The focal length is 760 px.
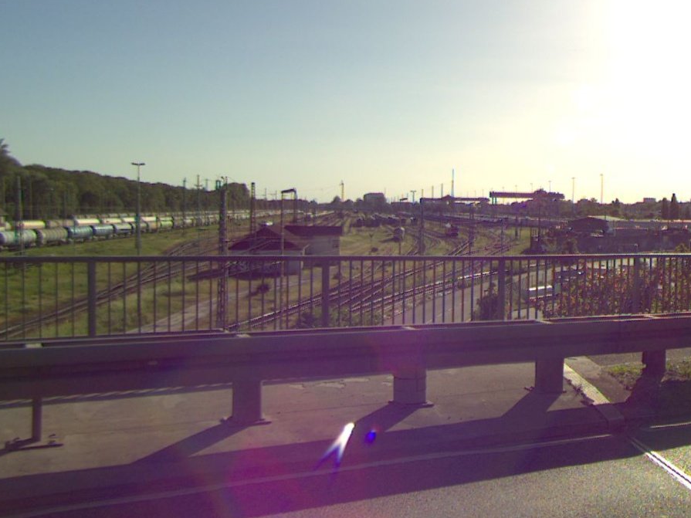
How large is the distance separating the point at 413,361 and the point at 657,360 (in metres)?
2.79

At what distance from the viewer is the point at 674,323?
6959mm

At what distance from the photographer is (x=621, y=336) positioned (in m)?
6.65

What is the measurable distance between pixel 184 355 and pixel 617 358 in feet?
14.2

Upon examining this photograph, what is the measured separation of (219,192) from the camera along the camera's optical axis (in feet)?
179

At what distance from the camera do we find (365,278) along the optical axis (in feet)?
29.5

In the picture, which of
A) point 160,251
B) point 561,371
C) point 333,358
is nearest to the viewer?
point 333,358

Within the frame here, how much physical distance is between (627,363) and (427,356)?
2.48 meters

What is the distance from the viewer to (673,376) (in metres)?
6.78

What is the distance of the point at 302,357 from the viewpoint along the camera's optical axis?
5691 mm

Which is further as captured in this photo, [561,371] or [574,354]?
[574,354]

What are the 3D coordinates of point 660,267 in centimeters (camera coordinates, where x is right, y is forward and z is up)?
(574, 1311, -16)

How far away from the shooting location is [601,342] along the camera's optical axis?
21.6 ft

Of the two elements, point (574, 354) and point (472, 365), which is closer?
point (472, 365)

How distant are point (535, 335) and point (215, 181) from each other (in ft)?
159

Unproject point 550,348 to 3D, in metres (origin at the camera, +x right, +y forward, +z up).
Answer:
(1.79, 6.43, -0.76)

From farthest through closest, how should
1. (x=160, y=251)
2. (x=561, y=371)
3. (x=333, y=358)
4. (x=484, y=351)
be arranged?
1. (x=160, y=251)
2. (x=561, y=371)
3. (x=484, y=351)
4. (x=333, y=358)

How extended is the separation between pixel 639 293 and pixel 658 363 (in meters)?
6.13

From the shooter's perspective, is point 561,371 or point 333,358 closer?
point 333,358

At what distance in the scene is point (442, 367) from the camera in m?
7.42

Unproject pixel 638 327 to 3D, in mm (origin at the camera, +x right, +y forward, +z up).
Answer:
(2754, 6828, -633)

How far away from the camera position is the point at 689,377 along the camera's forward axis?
6.79m

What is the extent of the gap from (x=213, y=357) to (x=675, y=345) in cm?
554
